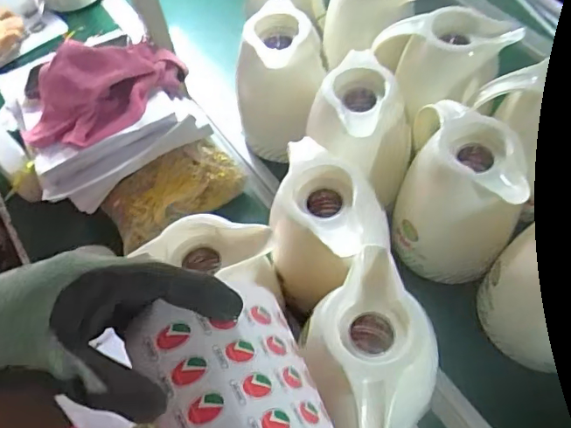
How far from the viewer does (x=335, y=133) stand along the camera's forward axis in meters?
0.62

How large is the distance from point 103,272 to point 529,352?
50.9cm

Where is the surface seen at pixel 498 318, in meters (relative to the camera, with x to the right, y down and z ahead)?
(0.246, 0.121, 0.592)

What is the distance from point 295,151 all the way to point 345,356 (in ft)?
0.77

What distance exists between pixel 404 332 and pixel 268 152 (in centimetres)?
40.9

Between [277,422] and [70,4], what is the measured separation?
1047mm

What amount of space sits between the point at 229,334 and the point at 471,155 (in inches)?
15.25

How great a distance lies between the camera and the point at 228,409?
0.27 m

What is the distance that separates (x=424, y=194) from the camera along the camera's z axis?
0.58 m

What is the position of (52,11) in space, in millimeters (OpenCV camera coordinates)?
(-493, -428, 1082)

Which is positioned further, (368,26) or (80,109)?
(368,26)

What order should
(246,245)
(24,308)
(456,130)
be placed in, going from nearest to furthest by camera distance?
(24,308), (246,245), (456,130)

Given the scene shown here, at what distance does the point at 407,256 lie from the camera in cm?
66.1

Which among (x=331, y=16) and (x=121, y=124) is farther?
(x=331, y=16)

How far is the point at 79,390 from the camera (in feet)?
0.82

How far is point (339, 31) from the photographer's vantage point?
30.27 inches

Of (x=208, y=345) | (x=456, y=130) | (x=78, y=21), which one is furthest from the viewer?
(x=78, y=21)

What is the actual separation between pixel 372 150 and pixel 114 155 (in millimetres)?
337

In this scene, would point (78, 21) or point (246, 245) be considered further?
point (78, 21)

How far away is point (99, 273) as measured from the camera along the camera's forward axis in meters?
0.27

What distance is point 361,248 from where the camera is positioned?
473mm

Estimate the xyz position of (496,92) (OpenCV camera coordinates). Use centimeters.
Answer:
(24.6, -14.3, 59.9)

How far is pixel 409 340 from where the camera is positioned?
43.7 centimetres
